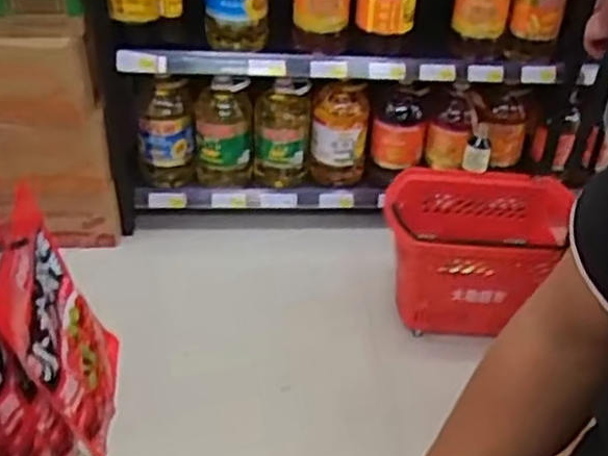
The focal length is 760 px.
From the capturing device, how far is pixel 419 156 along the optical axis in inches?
79.62

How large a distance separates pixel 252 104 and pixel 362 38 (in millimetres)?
342

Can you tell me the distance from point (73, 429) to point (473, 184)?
1286 mm

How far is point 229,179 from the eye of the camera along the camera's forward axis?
209.7cm

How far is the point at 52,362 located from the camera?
2.346 ft

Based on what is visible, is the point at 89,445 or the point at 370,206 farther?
the point at 370,206

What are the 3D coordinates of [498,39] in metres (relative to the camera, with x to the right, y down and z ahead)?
(0.478, -0.465, 1.822)

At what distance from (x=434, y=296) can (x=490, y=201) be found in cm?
28.5

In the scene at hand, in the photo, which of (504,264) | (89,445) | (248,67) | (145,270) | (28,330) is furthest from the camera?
(145,270)

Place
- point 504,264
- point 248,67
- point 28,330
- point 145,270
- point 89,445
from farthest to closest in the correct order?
point 145,270
point 248,67
point 504,264
point 89,445
point 28,330

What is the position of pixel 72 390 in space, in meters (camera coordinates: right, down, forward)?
(-0.212, 0.151, 0.737)

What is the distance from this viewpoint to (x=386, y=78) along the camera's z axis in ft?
6.25

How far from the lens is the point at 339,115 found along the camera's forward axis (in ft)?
6.60

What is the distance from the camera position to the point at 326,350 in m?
1.97

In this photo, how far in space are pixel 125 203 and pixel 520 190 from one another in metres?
1.01

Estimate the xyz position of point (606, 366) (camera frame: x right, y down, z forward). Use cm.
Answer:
(18.4, 8.5, 44.9)

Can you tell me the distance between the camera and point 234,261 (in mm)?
2203

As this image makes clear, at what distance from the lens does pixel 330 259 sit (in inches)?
87.81

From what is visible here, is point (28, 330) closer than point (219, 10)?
Yes

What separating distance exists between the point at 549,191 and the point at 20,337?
1400 millimetres

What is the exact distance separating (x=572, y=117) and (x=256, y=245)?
941mm

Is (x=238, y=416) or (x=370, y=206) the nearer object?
(x=238, y=416)

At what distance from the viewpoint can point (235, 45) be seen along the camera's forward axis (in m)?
1.91
